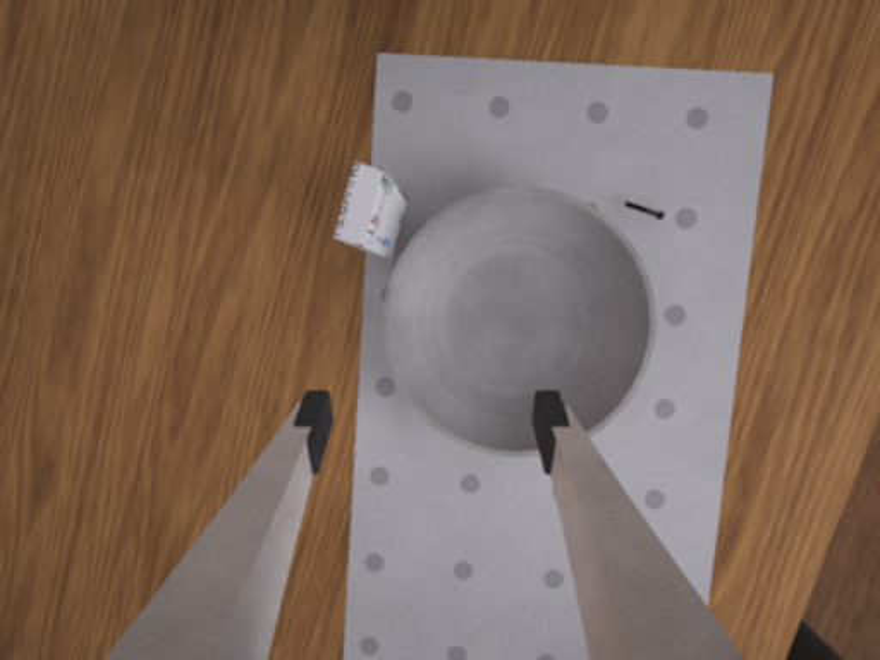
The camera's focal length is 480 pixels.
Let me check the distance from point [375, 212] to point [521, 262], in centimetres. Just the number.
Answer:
10.0
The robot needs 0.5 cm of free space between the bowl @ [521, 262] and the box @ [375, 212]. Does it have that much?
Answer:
Yep
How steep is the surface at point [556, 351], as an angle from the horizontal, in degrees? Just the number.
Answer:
0
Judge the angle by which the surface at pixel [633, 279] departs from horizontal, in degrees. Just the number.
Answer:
54
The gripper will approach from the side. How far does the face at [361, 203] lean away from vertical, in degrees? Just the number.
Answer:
90
